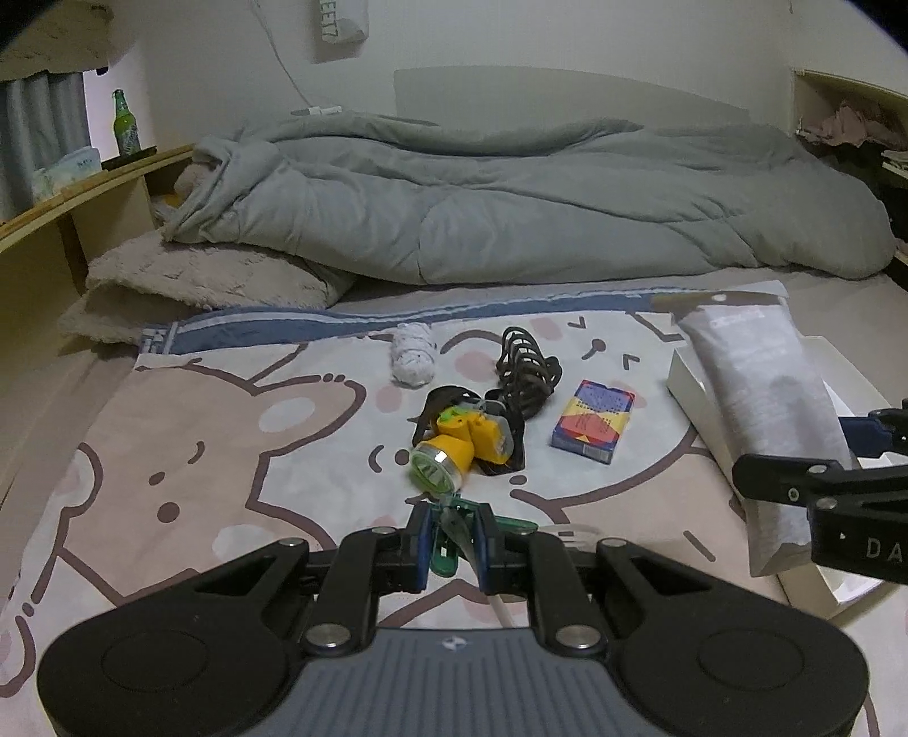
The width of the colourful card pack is 6 cm.
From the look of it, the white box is 22 cm from the camera.
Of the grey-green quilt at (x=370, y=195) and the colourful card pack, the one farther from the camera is the grey-green quilt.
